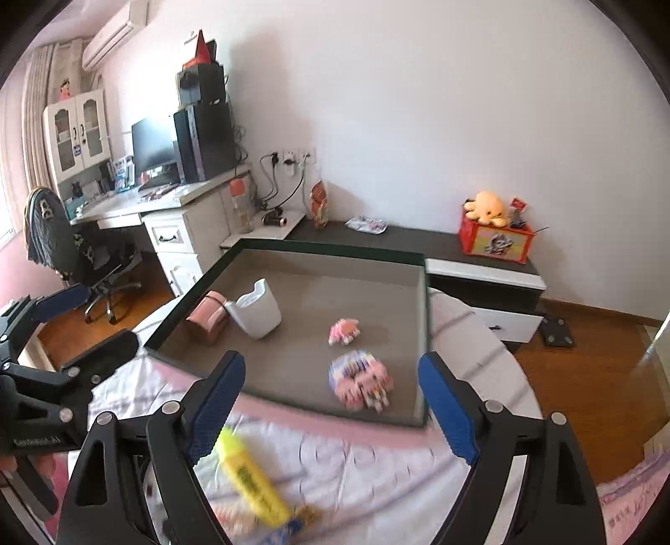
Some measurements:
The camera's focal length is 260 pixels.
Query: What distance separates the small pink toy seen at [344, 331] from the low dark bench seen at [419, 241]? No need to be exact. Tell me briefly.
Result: It comes to 96 centimetres.
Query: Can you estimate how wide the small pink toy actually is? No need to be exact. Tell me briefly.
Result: Just about 3 centimetres.
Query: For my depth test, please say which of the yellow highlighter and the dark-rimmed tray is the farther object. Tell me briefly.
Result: It's the dark-rimmed tray.
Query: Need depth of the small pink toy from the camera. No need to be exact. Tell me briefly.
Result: Somewhere near 28 centimetres.
